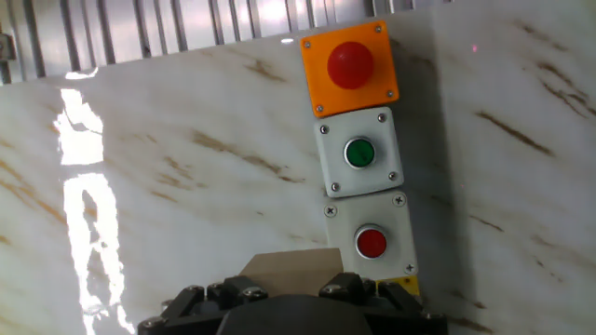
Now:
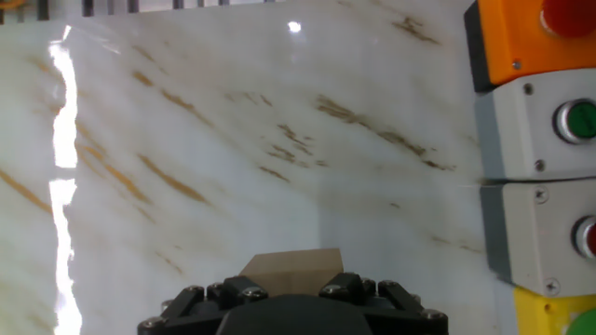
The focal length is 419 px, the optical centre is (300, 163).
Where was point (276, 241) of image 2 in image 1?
[171, 247]
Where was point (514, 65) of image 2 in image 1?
[318, 109]
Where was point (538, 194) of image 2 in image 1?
[329, 211]
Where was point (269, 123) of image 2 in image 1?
[157, 156]
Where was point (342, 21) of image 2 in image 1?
[206, 70]
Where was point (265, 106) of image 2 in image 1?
[152, 143]
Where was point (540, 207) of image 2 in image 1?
[331, 220]
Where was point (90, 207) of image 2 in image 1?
[30, 232]
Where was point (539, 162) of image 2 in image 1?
[335, 184]
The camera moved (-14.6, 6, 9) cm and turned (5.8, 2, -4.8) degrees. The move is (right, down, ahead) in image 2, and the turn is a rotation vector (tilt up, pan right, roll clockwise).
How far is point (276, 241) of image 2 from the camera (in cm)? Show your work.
In image 1: (171, 247)
Lens distortion: small
Without the rotation = (171, 247) rotated by (-5.8, -2, 4.8) degrees = (143, 281)
Shift in x = 143 - 276 = -133 px
Pixels from centre = 143 - 300 = -157 px
Depth = (focal length × move right - pixels from centre × move ahead) / shift = (419 × (-14.6) - (-157) × 9) / (-133) = (-6117.4 - (-1413)) / (-133) = -4704.4 / (-133) = 35.4 cm
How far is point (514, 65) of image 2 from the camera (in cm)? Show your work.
In image 1: (318, 109)
Lens distortion: small
Without the rotation = (318, 109) rotated by (-5.8, -2, 4.8) degrees = (306, 153)
Shift in x = 306 - 514 = -208 px
Pixels from centre = 306 - 300 = 6 px
Depth = (focal length × move right - pixels from centre × move ahead) / shift = (419 × (-14.6) - 6 × 9) / (-208) = (-6117.4 - 54) / (-208) = -6171.4 / (-208) = 29.7 cm
